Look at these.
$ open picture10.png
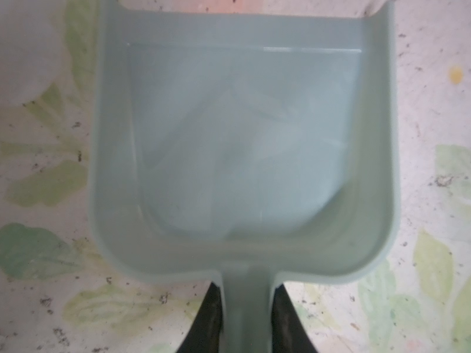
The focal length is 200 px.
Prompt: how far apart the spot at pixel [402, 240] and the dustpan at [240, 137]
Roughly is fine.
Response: 0.11 m.

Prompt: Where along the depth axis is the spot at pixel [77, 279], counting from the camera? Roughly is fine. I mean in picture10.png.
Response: 0.12 m.

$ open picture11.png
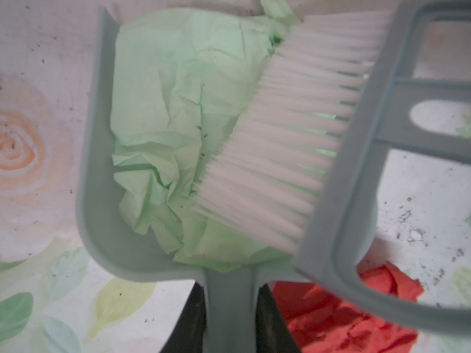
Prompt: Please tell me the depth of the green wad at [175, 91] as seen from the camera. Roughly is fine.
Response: 0.09 m.

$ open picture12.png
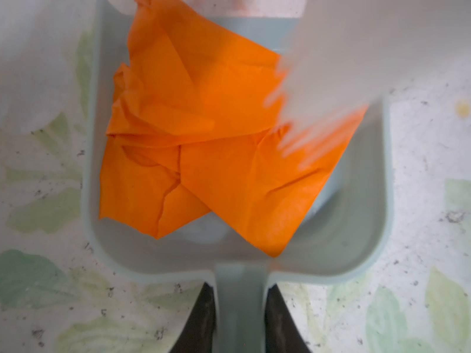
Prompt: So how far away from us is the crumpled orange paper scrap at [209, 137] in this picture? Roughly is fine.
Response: 0.08 m.

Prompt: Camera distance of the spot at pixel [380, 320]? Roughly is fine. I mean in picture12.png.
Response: 0.11 m.

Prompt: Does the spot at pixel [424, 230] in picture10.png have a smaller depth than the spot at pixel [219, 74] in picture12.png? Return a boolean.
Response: False

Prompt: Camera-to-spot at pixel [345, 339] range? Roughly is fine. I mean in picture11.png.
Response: 0.12 m.

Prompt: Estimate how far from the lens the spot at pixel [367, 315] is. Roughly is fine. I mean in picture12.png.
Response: 0.11 m.

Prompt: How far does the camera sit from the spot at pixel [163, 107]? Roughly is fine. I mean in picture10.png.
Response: 0.10 m.

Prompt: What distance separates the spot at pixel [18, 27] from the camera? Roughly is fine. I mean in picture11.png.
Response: 0.10 m.

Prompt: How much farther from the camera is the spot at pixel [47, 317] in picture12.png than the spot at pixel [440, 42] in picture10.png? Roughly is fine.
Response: 0.02 m.

